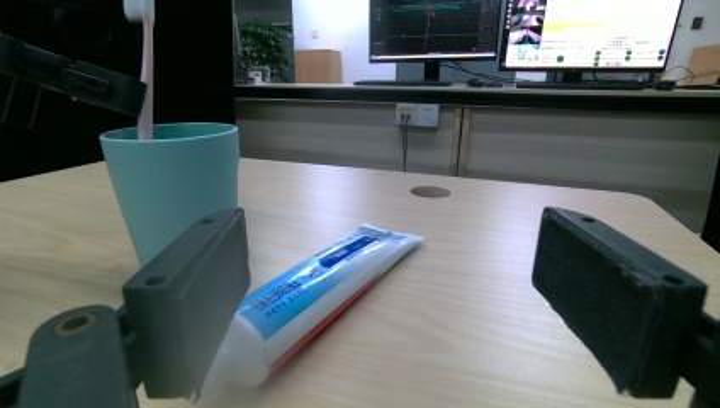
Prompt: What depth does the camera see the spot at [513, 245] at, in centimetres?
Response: Roughly 31.5 centimetres.

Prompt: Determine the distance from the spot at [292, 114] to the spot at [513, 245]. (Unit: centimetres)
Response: Roughly 146.5 centimetres.

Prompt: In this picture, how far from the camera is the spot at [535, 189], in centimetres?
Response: Roughly 46.7 centimetres.

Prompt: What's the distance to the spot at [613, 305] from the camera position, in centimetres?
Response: Roughly 6.1 centimetres.

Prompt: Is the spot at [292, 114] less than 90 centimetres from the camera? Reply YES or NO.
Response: NO.

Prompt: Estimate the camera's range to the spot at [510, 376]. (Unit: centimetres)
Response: Roughly 17.7 centimetres.

